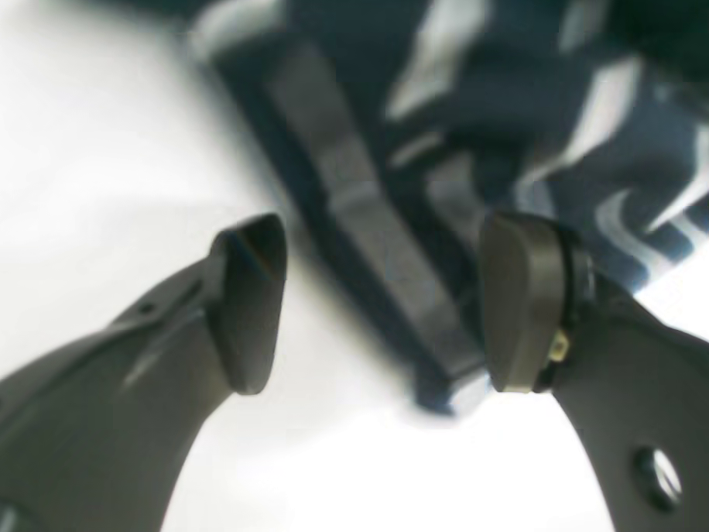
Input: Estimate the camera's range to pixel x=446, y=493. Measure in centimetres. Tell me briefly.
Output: The distance from the camera to pixel x=446, y=493 is 14.8 cm.
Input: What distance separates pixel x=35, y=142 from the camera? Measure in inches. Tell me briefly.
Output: Pixel x=35, y=142 has a depth from the camera of 4.2 in.
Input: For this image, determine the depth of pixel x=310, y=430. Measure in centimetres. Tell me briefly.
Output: From the lens, pixel x=310, y=430 is about 13.5 cm away.
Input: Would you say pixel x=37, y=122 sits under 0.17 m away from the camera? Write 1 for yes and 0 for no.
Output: 1
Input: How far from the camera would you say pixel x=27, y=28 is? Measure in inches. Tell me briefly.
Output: The distance from the camera to pixel x=27, y=28 is 4.1 in.
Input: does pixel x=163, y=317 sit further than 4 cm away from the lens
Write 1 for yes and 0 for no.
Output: 1
